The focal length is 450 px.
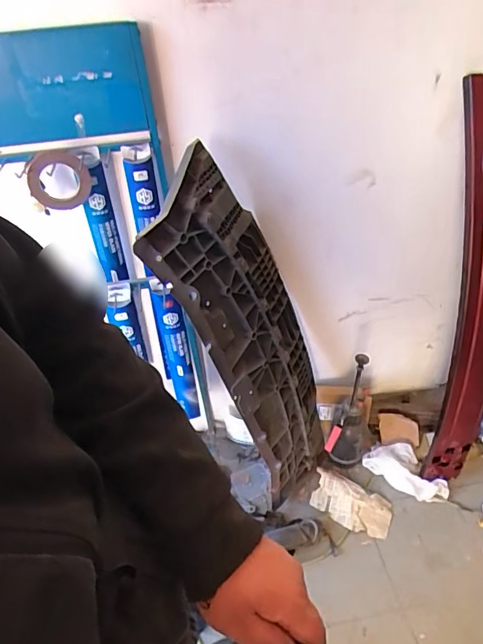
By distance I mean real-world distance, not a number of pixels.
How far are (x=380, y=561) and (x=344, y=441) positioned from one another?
0.363 metres

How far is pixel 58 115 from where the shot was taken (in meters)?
0.891

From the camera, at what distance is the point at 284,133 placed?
114.8cm

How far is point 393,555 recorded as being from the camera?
138.4cm

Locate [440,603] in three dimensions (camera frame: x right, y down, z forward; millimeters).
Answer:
(589, 836, 1335)

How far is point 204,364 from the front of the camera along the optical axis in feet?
4.604

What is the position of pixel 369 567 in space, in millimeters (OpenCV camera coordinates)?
(384, 738, 1356)

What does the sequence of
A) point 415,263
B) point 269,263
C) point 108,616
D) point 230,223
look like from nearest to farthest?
point 108,616 < point 230,223 < point 269,263 < point 415,263

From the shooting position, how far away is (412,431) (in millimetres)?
1632

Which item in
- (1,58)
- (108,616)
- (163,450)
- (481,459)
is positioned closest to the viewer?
(108,616)

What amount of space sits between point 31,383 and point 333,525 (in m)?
1.365

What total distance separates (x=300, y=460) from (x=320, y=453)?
0.119 meters

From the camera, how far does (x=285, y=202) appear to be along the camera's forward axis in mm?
1271

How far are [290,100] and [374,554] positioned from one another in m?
1.305

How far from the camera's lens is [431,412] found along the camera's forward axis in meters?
1.611

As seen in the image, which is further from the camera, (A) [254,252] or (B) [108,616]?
(A) [254,252]

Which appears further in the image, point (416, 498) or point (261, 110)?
point (416, 498)

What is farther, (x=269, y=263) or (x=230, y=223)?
(x=269, y=263)

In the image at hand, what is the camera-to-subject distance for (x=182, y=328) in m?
1.136

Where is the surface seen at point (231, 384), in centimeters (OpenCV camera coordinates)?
(-2.4, 15.8, 114.2)

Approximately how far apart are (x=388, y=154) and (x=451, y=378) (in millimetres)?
700

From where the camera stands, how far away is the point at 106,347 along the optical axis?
403mm

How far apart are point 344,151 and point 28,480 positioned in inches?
43.76
